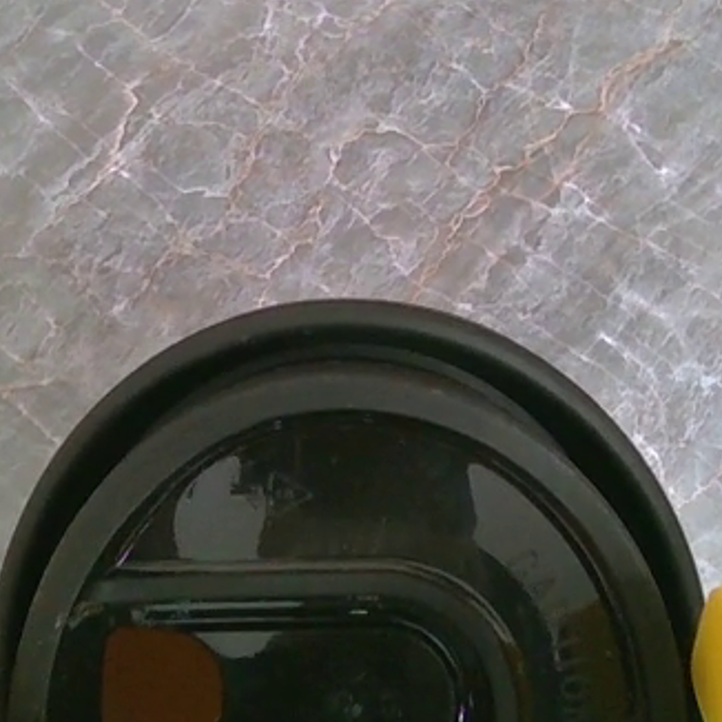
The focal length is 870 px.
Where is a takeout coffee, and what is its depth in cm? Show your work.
Pixel: (351, 503)
Endpoints: (3, 565), (694, 565)
Span in the image = 694 - 3 = 691 px
Physical span ≈ 8.0 cm
Depth = focal length * physical span / span in the image = 870 * 8.0 / 691 = 10.1 cm
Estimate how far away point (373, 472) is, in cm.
9.4
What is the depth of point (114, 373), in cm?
22.5
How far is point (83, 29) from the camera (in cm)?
24.5
